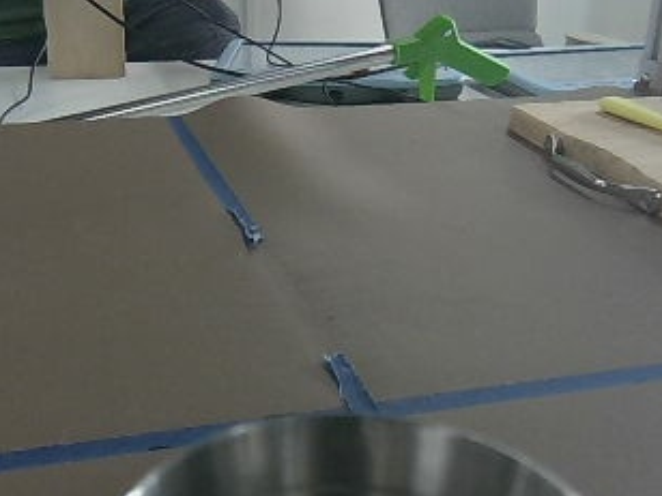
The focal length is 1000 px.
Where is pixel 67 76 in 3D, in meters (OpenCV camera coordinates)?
(-0.326, -0.213, 1.235)

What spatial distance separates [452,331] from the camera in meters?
0.395

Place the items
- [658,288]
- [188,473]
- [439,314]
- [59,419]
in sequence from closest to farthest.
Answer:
[188,473] < [59,419] < [439,314] < [658,288]

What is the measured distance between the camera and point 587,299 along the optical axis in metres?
0.427

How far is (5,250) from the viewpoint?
0.458 metres

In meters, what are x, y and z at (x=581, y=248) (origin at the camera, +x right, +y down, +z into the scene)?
(0.120, 0.000, 0.482)

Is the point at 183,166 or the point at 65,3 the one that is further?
the point at 65,3

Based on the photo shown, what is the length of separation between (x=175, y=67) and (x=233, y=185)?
79.0cm

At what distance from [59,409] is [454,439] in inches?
7.05

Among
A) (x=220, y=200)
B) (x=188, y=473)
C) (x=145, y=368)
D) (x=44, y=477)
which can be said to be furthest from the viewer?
(x=220, y=200)

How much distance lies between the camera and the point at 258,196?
53.9cm

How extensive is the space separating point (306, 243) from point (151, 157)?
164 millimetres

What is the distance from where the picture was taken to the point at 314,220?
50.6 centimetres

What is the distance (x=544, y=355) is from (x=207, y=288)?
0.143 metres

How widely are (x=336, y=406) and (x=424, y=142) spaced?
13.26 inches

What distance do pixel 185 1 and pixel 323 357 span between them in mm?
1211

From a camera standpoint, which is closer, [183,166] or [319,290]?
[319,290]

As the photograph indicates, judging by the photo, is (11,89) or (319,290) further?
(11,89)

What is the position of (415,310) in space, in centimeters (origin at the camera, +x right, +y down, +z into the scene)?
(3.5, 2.6, 41.3)

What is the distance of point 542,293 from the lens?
0.433 metres

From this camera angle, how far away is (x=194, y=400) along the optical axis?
1.112ft

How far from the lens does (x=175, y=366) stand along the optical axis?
36.1cm

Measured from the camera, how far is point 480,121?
0.695 meters
